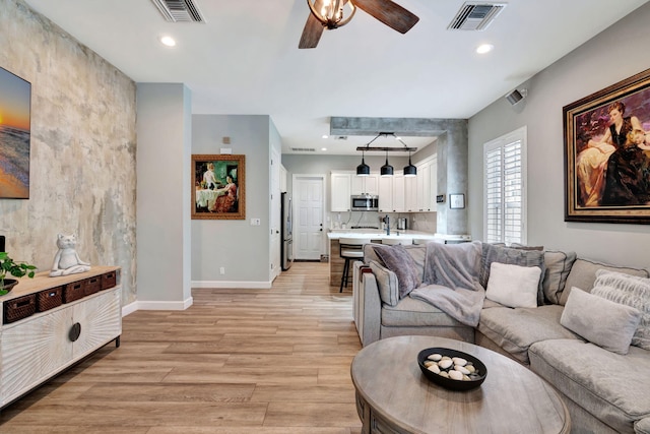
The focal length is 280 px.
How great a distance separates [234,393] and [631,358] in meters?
2.39

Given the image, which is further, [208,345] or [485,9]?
[208,345]

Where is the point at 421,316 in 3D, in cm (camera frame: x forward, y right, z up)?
(246, 84, -86)

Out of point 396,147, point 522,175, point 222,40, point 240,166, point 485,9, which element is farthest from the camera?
point 396,147

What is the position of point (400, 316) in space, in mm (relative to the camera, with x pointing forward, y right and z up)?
(2469, 657, -865)

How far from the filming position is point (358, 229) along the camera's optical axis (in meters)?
7.08

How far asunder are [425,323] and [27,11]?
4.13 m

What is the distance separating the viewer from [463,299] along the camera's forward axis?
100 inches

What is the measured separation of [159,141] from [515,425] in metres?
4.12

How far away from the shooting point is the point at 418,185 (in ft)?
20.7

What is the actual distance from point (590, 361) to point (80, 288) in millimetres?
3371

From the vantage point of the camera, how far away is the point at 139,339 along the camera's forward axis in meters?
2.76

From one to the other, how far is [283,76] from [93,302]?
9.50 feet

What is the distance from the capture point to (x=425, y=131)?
486 cm

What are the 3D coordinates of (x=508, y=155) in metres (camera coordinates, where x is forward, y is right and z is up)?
(3.75, 2.42, 0.82)

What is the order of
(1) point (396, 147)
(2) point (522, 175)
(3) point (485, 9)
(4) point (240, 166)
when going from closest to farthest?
(3) point (485, 9)
(2) point (522, 175)
(4) point (240, 166)
(1) point (396, 147)

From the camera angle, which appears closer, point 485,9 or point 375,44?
point 485,9

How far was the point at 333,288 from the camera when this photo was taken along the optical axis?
468 centimetres

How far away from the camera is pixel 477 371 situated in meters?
1.30

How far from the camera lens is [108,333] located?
2.44 m

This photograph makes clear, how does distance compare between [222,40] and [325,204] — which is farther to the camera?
[325,204]

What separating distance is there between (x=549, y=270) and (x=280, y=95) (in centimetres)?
358

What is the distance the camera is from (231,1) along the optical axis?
216 cm
